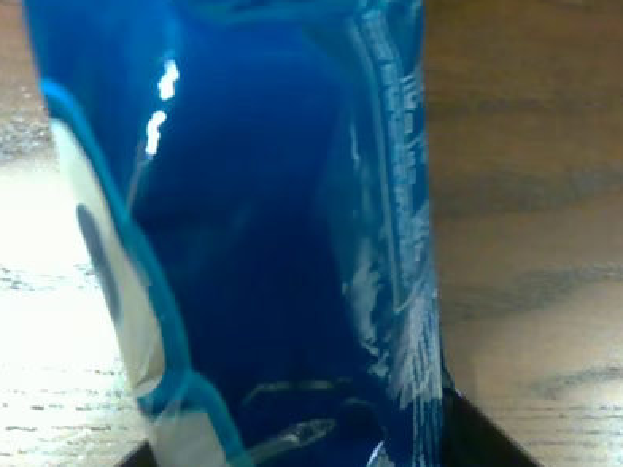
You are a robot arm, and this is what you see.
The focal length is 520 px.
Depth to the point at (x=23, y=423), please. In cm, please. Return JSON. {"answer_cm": 10.0}
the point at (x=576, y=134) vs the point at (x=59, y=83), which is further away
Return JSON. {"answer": "point at (x=576, y=134)"}
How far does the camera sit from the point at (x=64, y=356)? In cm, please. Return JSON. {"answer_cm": 9.6}
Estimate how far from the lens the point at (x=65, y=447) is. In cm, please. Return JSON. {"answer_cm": 10.3}
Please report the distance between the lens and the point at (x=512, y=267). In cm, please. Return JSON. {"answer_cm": 9.5}
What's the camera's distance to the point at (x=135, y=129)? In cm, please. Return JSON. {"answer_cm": 5.8}
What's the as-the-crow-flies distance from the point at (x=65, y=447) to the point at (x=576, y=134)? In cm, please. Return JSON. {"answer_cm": 11.3}
